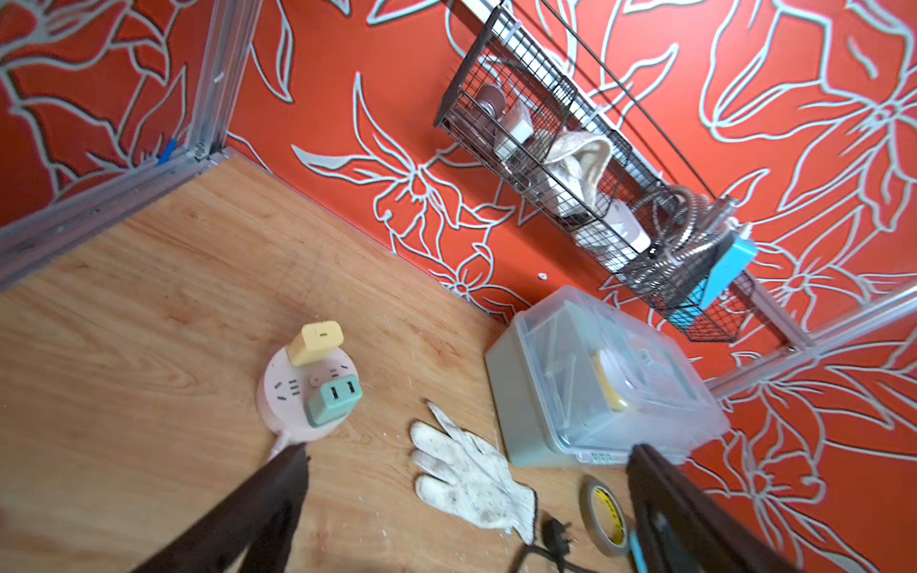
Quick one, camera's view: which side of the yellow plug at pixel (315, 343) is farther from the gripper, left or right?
left
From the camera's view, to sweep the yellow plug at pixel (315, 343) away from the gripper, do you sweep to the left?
yes
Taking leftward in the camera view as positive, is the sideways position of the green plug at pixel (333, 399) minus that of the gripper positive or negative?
positive
